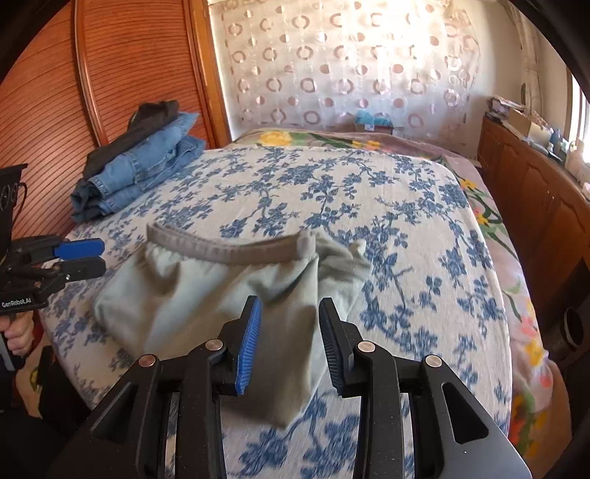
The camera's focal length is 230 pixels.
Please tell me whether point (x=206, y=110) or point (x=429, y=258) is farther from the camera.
point (x=206, y=110)
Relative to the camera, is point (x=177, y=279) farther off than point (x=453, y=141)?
no
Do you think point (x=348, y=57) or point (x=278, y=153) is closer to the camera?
point (x=278, y=153)
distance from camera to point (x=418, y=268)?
7 in
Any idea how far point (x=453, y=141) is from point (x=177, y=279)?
85 in
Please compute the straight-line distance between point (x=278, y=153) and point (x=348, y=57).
68 in
